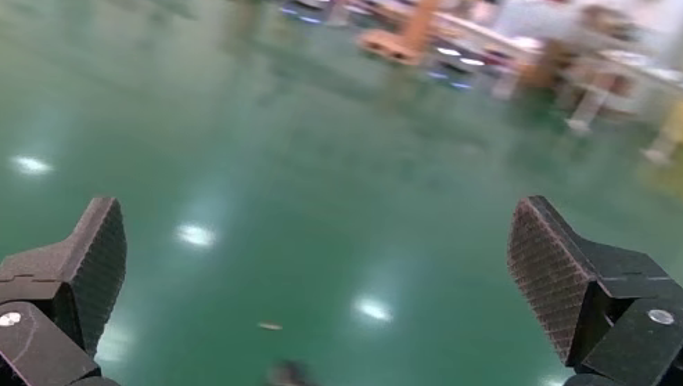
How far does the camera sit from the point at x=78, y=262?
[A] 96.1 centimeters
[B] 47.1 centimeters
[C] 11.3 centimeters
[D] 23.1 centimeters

C

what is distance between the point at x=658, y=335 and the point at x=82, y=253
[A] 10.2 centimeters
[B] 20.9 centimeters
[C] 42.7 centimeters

A

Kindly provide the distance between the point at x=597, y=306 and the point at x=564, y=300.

1.0 centimeters.

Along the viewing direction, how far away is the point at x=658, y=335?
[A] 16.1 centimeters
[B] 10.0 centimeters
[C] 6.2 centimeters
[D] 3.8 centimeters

B

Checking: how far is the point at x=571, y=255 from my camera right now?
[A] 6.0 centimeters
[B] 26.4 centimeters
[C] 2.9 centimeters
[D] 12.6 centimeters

D

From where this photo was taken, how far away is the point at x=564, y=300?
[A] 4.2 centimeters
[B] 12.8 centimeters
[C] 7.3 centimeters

B

